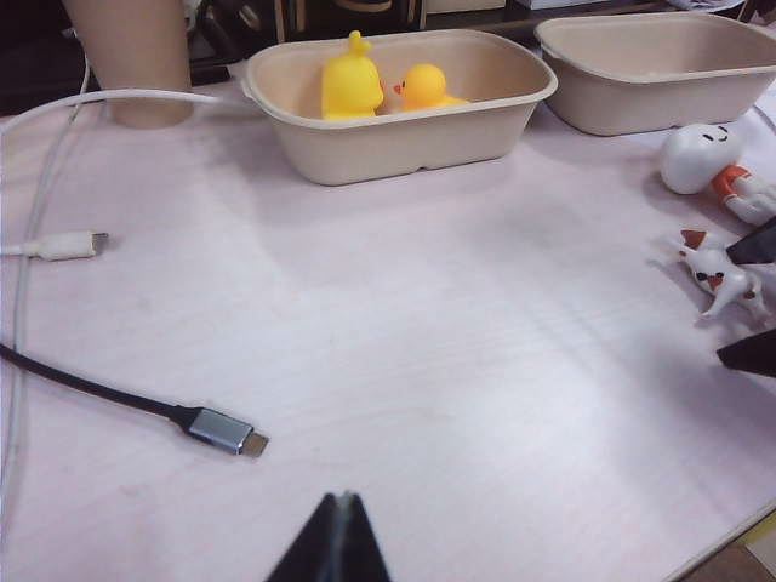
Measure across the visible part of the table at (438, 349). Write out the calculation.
Actual size ≈ 29.6 cm
Opposite edges: (28, 349), (711, 349)
Size in pixels = 711 - 28 = 683 px
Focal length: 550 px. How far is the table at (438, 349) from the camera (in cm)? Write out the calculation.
Distance = focal length * actual size / size in pixels = 550 * 29.6 / 683 = 23.8 cm
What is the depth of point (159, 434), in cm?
20.5
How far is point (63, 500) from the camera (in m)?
0.186
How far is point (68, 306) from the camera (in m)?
0.248
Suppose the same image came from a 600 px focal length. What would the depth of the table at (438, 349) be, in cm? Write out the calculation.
Distance = focal length * actual size / size in pixels = 600 * 29.6 / 683 = 26.0 cm
